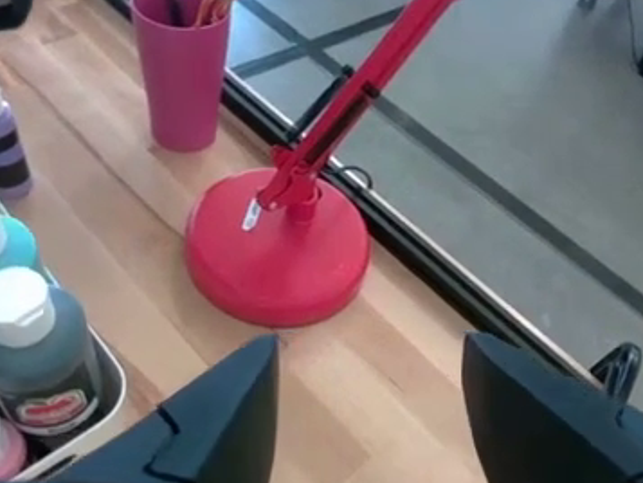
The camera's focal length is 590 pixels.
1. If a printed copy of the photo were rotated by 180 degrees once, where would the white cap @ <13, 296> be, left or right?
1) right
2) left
1) right
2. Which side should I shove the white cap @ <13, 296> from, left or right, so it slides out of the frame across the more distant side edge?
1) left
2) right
1) left
